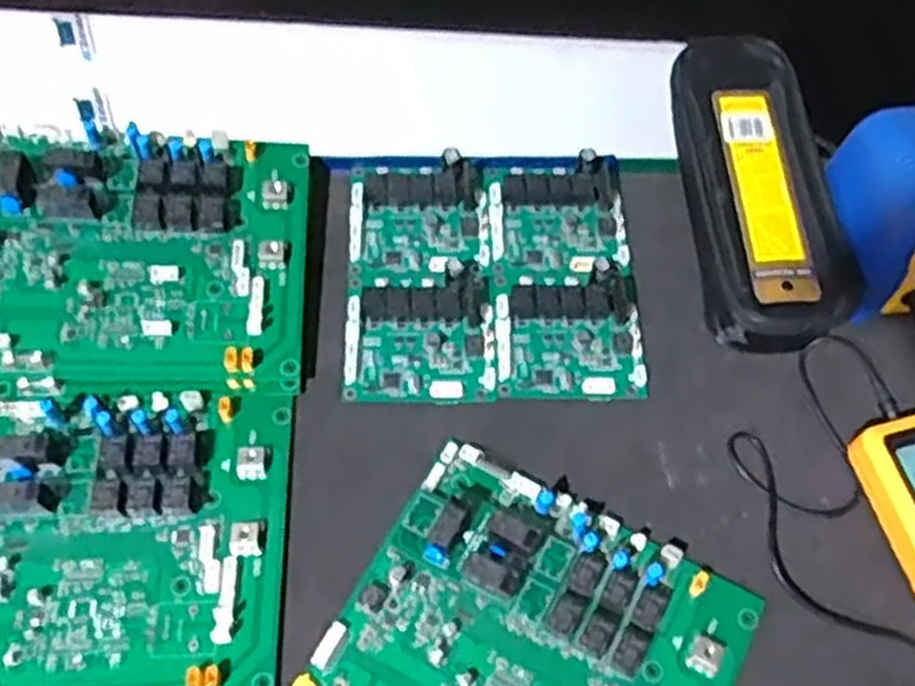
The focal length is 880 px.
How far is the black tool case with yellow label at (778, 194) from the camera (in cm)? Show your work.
Edges: (738, 36), (792, 351)
True size ≈ 21.7 cm
Size in pixels = sqrt((792 - 738)^2 + (351 - 36)^2) = 320 px
Depth = focal length * true size / size in pixels = 880 * 21.7 / 320 = 59.7 cm
